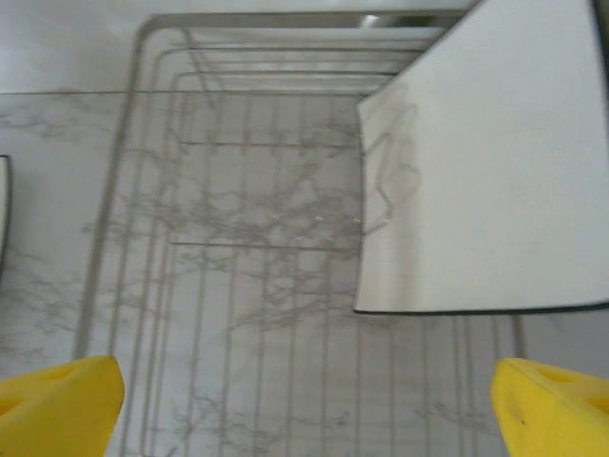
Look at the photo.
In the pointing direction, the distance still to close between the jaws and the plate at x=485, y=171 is 16.7 cm.
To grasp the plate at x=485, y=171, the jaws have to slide right.
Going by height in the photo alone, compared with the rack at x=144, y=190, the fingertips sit lower.
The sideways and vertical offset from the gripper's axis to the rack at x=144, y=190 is 18.1 cm to the left and 5.9 cm down.
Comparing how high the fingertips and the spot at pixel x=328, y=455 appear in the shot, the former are higher.
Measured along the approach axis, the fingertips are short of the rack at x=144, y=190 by 32.3 cm.
